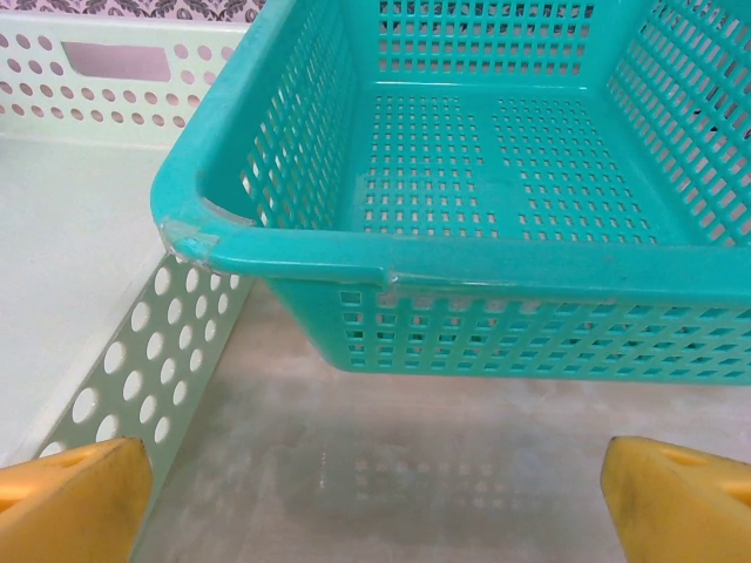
Can you tell me how I should move the hand, sideways, vertically and forward or back, to get to the pale green basket at column 473, row 188 (centimeters)? Answer in a sentence.
To touch the pale green basket at column 473, row 188, the robot must shift its gripper 6.1 cm right, 0.2 cm up and 21.8 cm forward.

From the wrist camera view, how far is the white basket at column 115, row 329 from the fingertips (centimeters)? Answer in a sentence.
Measured from the fingertips, the white basket at column 115, row 329 is 7.4 cm away.

